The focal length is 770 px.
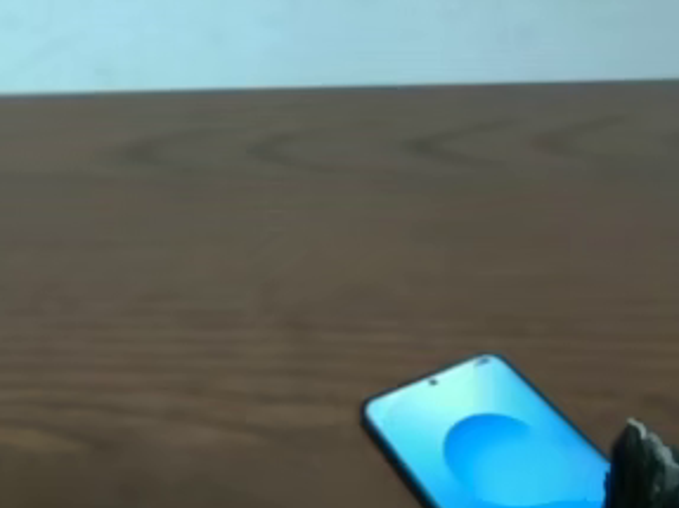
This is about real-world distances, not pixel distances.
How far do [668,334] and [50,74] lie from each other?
458 mm

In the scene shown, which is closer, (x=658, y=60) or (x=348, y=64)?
(x=348, y=64)

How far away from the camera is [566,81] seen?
2.145ft

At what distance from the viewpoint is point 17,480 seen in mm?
299

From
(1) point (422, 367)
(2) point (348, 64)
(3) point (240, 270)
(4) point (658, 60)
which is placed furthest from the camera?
(4) point (658, 60)

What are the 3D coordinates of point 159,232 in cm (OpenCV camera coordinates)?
(-10.6, -1.3, 44.3)

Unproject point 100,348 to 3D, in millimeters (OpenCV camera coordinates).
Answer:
(-115, 45, 363)

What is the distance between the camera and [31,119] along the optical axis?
54.6cm

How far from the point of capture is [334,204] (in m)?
0.48

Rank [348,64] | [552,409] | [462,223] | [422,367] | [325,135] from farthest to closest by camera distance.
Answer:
[348,64] → [325,135] → [462,223] → [422,367] → [552,409]

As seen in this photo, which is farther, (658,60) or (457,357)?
(658,60)

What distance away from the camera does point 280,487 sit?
310 mm

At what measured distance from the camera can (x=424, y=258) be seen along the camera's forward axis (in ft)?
1.44

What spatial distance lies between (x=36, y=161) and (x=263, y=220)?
0.556 feet

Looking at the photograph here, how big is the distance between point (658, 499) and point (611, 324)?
332 mm

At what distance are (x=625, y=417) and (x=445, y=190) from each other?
7.56 inches

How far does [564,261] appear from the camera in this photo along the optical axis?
447mm

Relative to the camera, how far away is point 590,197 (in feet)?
1.66

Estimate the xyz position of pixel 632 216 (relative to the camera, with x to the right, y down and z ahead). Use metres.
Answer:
(0.177, -0.024, 0.491)

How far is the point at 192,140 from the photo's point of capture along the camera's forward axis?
0.53 m

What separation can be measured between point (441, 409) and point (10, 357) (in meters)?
0.20

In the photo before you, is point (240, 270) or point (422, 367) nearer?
point (422, 367)

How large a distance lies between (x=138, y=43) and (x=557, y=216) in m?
0.33
